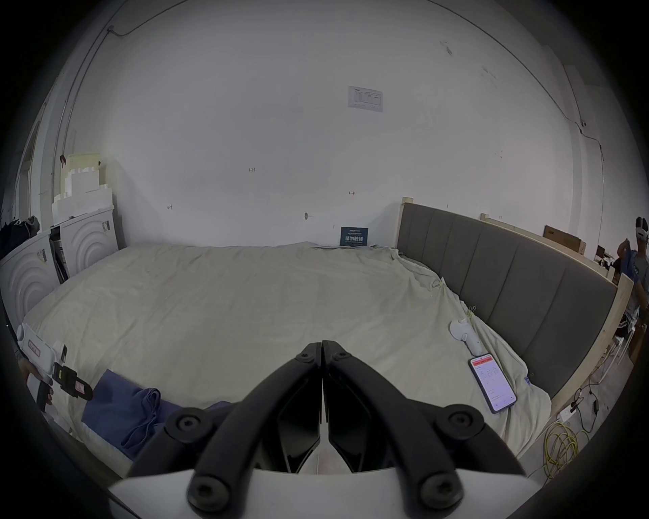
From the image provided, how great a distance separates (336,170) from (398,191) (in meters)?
0.42

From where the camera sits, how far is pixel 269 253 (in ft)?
3.21

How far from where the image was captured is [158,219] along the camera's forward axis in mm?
1048

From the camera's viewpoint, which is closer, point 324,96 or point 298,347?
point 298,347

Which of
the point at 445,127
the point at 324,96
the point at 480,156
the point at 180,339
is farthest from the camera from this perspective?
the point at 480,156

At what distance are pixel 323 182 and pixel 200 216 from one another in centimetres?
83.6

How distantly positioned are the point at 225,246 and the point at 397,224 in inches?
44.98

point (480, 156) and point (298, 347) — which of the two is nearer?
point (298, 347)

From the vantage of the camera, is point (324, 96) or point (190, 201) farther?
point (190, 201)

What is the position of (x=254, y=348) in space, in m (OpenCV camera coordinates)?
(-0.164, 0.206, 0.399)

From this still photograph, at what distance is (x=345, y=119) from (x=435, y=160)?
0.67m

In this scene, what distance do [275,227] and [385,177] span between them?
763 millimetres

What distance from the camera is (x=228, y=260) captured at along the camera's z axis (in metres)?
0.87

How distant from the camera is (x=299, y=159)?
40.61 inches

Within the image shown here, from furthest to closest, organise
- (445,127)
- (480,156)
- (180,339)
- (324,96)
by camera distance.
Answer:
(480,156), (445,127), (324,96), (180,339)

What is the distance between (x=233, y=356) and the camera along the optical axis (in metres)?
0.37

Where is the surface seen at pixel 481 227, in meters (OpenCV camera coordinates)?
(0.514, -0.106, 0.491)

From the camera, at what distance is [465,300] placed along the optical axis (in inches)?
20.96

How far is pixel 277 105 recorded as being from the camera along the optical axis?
88.9 centimetres

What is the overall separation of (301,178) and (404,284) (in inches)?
32.45

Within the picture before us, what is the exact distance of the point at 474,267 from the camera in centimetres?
51.0

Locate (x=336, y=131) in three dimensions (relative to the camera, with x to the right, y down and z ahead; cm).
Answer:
(6.7, -76.5, 98.4)

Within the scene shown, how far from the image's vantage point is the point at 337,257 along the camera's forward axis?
964mm
